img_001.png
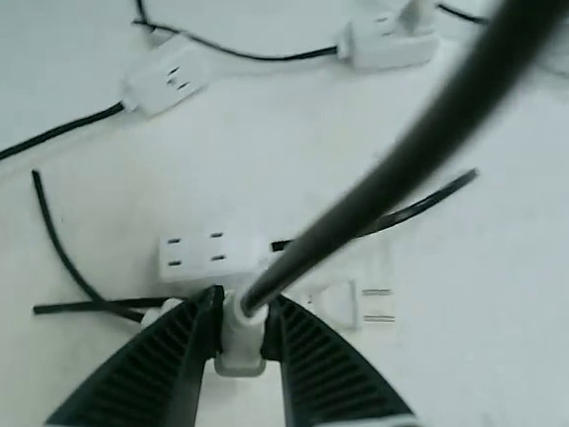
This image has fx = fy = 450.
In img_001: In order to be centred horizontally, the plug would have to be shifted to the right.
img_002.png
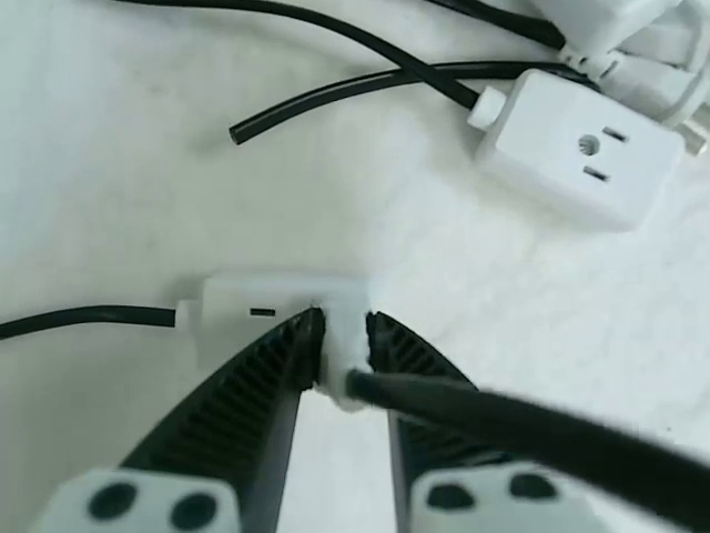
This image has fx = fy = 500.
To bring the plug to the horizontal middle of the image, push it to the left.
